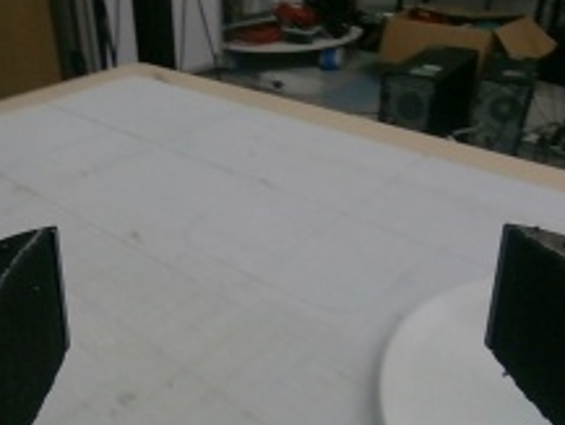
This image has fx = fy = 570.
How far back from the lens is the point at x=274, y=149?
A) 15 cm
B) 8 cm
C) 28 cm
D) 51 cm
D
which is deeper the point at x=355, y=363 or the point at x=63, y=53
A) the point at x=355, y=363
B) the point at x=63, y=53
B
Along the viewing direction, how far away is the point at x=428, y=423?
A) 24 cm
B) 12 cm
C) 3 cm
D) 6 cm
A
